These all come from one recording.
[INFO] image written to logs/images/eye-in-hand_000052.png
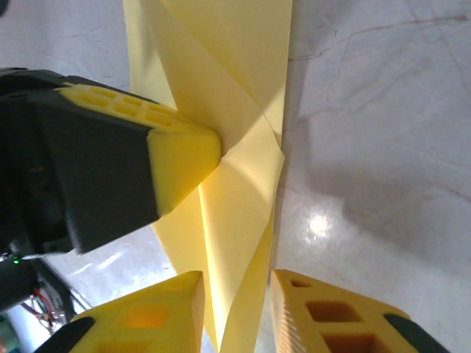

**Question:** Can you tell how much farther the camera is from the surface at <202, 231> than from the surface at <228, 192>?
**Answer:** 2.1 cm.

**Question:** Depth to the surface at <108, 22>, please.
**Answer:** 15.3 cm.

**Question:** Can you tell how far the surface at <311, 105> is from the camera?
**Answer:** 10.2 cm.

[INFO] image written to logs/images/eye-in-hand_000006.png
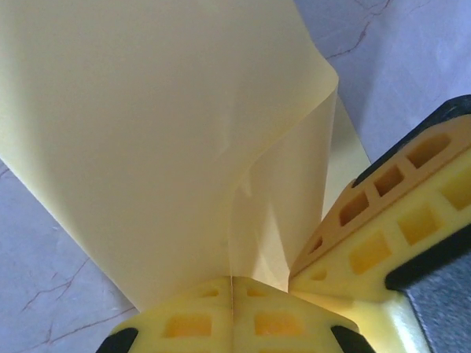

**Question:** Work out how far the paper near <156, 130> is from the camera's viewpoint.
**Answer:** 8.2 cm.

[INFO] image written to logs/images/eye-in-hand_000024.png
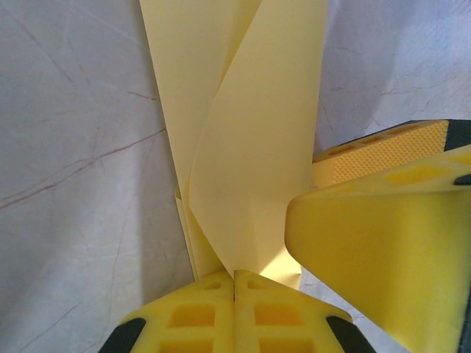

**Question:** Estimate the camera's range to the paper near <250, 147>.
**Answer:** 8.9 cm.

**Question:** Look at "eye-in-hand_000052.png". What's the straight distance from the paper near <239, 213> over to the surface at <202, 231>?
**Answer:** 3.2 cm.

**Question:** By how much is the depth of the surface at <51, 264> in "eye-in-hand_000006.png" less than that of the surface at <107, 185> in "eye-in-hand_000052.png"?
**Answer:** 2.6 cm.

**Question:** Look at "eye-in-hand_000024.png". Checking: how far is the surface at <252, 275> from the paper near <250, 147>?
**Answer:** 3.8 cm.

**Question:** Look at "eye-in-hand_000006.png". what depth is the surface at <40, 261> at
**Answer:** 7.2 cm.

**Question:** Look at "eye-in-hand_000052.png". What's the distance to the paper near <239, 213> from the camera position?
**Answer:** 13.2 cm.

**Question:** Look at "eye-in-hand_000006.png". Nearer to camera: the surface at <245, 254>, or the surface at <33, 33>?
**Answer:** The surface at <33, 33>.

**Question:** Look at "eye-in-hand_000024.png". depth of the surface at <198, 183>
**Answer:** 7.9 cm.

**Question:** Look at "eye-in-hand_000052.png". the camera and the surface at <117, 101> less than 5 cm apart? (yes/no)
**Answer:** No.

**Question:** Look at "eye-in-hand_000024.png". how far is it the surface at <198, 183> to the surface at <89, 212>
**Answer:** 2.8 cm.

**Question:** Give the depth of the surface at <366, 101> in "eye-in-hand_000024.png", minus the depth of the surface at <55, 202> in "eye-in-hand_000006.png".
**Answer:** 7.4 cm.

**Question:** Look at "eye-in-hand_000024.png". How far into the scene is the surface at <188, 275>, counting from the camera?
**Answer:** 8.4 cm.

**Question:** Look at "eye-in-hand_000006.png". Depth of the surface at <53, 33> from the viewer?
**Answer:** 7.0 cm.

